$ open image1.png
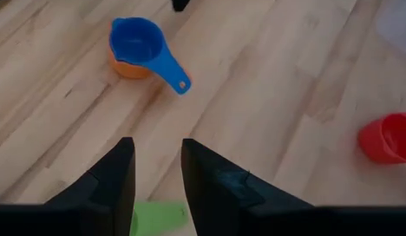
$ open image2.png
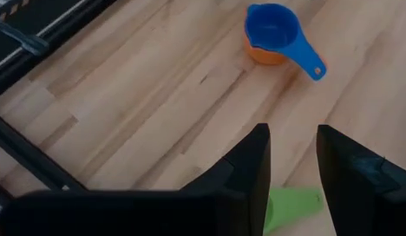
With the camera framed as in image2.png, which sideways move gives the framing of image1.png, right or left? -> Right
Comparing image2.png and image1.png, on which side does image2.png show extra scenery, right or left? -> Left
